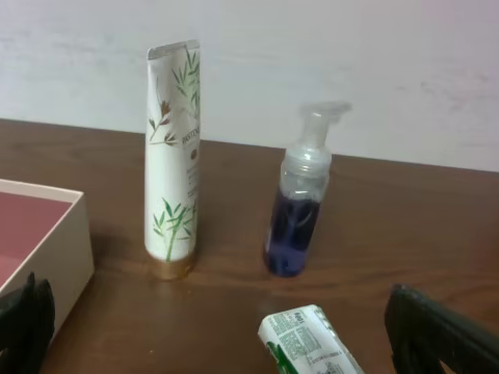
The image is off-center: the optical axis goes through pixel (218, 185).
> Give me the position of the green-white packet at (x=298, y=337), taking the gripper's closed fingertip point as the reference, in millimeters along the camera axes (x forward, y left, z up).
(153, -60, -77)
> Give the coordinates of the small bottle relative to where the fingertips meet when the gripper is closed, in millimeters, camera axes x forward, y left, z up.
(199, -79, 56)
